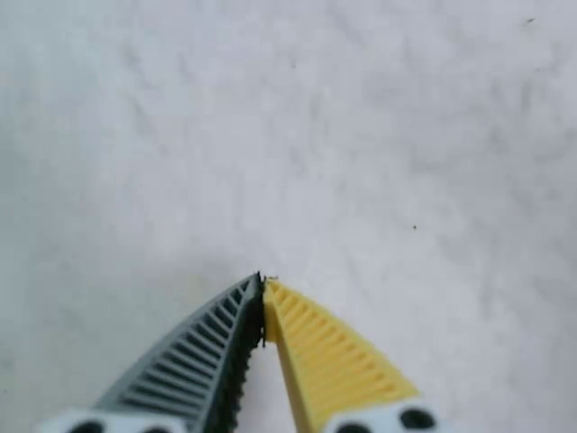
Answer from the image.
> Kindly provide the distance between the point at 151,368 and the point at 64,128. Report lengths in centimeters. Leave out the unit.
11.4
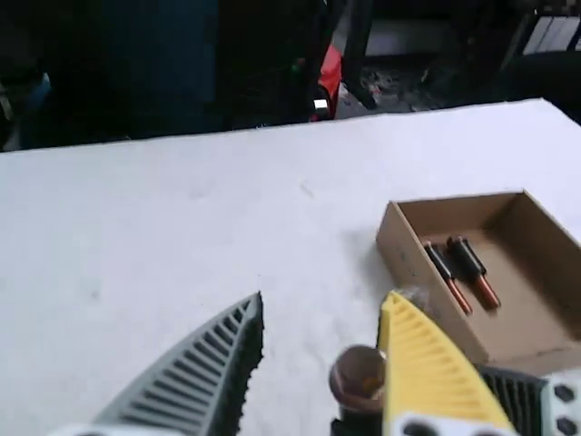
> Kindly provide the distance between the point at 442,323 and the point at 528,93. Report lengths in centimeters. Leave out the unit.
162.7
